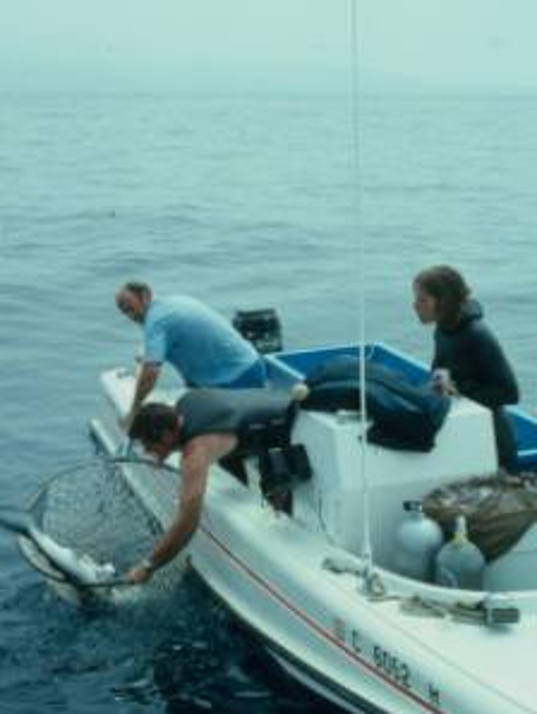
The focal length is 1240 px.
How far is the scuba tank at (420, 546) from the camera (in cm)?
554.3
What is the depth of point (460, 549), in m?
5.39
